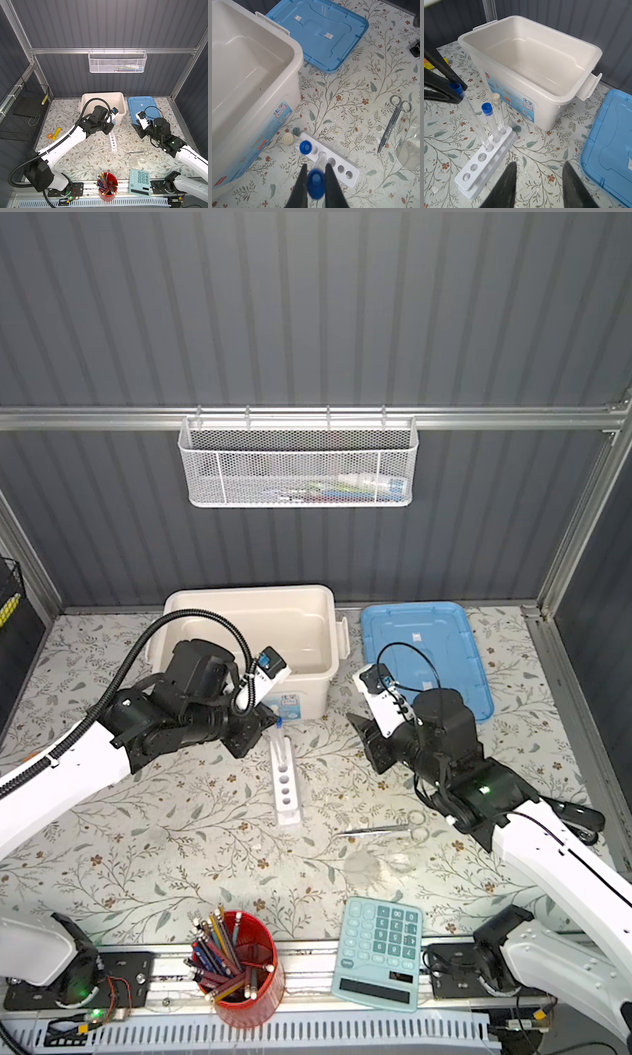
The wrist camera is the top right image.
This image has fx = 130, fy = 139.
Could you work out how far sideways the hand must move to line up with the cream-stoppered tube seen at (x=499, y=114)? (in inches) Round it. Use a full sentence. In the left-right direction, the cream-stoppered tube seen at (x=499, y=114) is displaced from the claw by 3 in left.
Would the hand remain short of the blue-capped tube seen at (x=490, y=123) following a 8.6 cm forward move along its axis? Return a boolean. true
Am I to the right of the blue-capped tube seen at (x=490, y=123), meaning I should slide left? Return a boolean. true
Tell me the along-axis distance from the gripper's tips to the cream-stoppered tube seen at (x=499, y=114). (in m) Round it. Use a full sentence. Along the gripper's pointing direction, the cream-stoppered tube seen at (x=499, y=114) lies ahead of the fingertips by 0.15 m.
